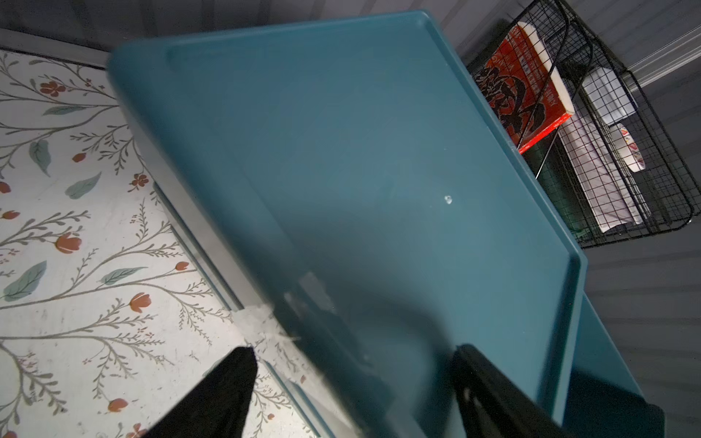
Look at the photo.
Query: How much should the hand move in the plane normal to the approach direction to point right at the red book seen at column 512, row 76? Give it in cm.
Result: 22.8 to the right / 9.9 up
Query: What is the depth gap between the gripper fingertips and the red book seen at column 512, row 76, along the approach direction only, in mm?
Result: 328
